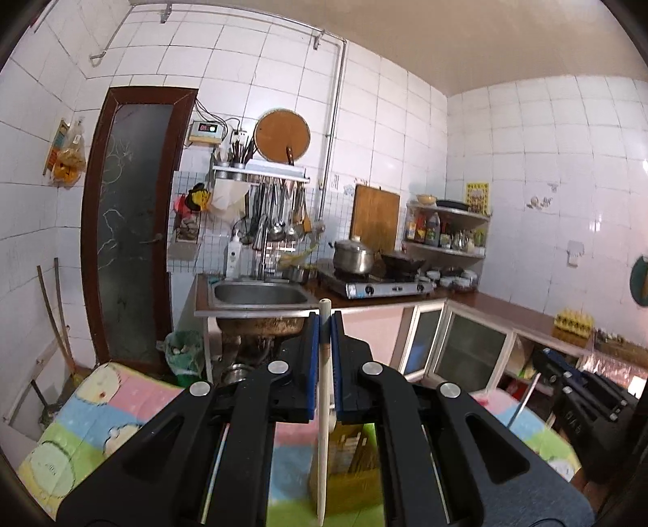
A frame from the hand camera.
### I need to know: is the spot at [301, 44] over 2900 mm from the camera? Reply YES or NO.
NO.

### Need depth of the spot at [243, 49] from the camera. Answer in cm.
115.7 cm.

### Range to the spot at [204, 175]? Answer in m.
1.279 m.

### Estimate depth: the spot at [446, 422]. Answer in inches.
2.0 in.

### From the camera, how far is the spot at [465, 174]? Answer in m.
1.991 m.

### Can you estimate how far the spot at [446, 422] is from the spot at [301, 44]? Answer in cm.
207.3 cm.

